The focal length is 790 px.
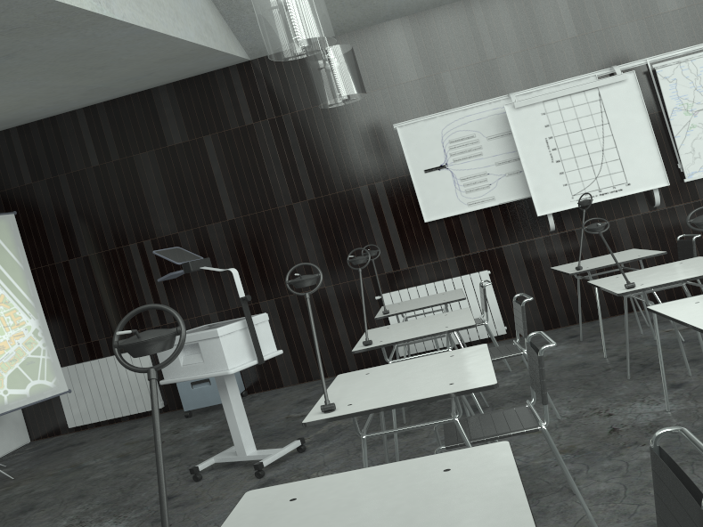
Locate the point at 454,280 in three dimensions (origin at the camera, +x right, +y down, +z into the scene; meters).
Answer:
(0.98, 0.16, 7.60)

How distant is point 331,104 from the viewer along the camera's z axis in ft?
19.1

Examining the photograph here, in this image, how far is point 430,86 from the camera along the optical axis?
7636 millimetres

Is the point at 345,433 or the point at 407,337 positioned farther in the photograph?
the point at 345,433

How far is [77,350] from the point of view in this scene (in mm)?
8164

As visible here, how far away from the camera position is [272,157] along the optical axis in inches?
308

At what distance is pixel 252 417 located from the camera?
22.1 ft

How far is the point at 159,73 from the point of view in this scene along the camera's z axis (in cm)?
695

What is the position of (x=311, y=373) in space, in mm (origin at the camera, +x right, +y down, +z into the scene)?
(-402, 1096, 7910)

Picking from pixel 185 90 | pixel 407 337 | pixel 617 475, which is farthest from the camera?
pixel 185 90

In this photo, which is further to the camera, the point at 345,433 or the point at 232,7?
the point at 232,7

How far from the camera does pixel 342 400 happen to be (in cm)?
305

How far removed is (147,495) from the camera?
4991mm

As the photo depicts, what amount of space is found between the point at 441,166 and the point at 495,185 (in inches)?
21.5

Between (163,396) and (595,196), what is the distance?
15.3ft

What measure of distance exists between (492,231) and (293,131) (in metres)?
2.17

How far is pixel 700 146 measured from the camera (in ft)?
23.9

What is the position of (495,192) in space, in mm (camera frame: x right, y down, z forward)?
(1370, -675, 7558)

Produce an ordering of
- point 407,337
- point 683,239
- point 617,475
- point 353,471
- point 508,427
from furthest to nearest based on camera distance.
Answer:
point 683,239 → point 407,337 → point 617,475 → point 508,427 → point 353,471

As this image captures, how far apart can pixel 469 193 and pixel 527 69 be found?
130cm

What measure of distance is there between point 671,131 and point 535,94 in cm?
127

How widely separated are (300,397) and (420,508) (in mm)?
5565

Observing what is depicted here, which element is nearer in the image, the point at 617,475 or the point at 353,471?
the point at 353,471
